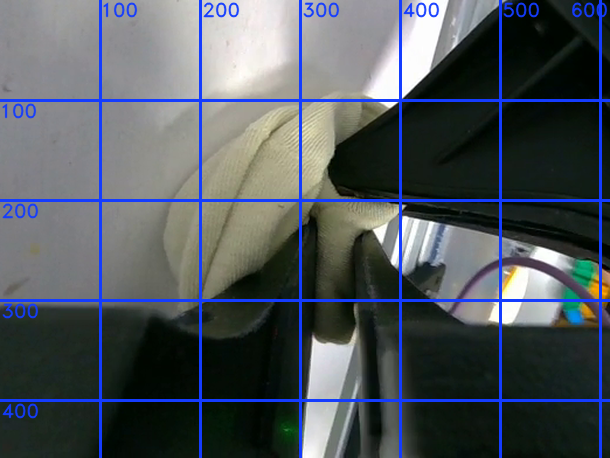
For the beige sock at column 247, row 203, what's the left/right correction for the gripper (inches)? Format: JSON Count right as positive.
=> {"right_in": -0.8}
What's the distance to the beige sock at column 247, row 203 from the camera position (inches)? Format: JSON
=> {"estimate_in": 4.3}
